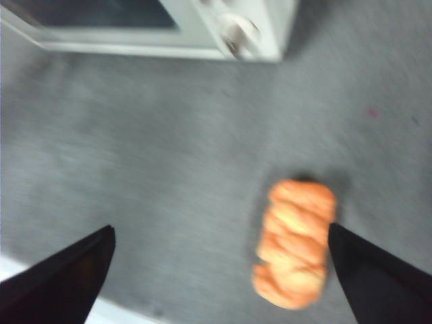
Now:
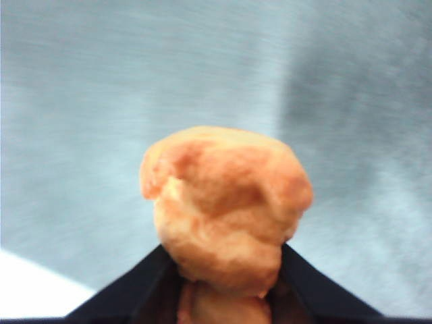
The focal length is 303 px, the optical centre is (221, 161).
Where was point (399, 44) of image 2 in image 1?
[341, 131]
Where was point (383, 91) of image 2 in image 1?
[334, 156]
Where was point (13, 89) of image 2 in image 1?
[99, 150]
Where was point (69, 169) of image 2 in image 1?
[126, 204]
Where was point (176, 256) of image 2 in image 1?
on the gripper
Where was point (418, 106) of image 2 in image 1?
[354, 164]
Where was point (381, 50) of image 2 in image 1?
[331, 134]
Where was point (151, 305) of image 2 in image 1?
on the gripper
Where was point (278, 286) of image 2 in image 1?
on the gripper
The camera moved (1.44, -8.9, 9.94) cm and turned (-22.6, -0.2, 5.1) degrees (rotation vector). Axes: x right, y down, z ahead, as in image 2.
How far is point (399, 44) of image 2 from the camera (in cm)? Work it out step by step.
Same point in image 1: (341, 131)
Lens distortion: small
Without the rotation = (341, 131) rotated by (22.6, 0.2, -5.1) degrees = (349, -15)
Shift in y = -15 − 44 = -59 px
Pixels from centre = -15 − 161 = -176 px
Depth = (focal length × move down − pixels from centre × move ahead) ÷ shift = (303 × (-8.9) − (-176) × 9.94) ÷ (-59) = (-2696.7 − (-1749.44)) ÷ (-59) = -947.26 ÷ (-59) = 16.1 cm
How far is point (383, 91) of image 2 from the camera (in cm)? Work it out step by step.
Same point in image 1: (334, 156)
Lens distortion: small
Without the rotation = (334, 156) rotated by (22.6, 0.2, -5.1) degrees = (340, 17)
Shift in y = 17 − 91 = -74 px
Pixels from centre = 17 − 161 = -144 px
Depth = (focal length × move down − pixels from centre × move ahead) ÷ shift = (303 × (-8.9) − (-144) × 9.94) ÷ (-74) = (-2696.7 − (-1431.36)) ÷ (-74) = -1265.34 ÷ (-74) = 17.1 cm
